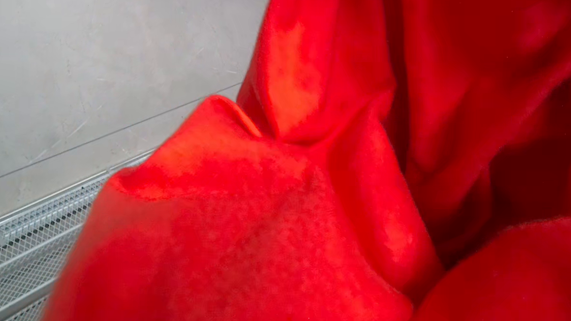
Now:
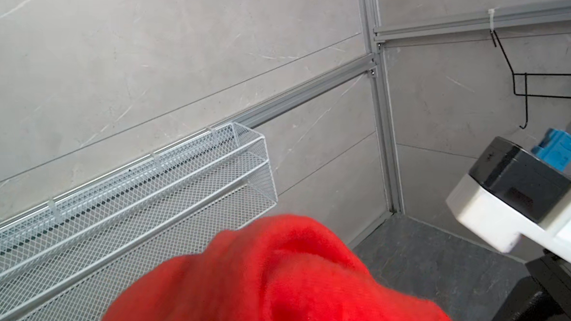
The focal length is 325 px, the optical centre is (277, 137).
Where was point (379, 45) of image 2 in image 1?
hidden
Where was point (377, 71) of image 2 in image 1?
hidden
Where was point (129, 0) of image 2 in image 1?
[84, 13]
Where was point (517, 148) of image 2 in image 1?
moved
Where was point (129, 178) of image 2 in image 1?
[82, 196]
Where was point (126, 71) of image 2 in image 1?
[80, 85]
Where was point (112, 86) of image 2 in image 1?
[64, 100]
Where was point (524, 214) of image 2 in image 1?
moved
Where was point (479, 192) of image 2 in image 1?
moved
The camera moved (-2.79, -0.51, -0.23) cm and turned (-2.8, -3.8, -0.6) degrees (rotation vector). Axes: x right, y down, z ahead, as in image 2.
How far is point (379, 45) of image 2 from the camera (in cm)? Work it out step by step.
Match in image 1: hidden, so can't triangulate
Depth ≈ 81.8 cm
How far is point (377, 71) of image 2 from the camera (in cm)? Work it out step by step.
Match in image 1: hidden, so can't triangulate
Depth ≈ 84.6 cm
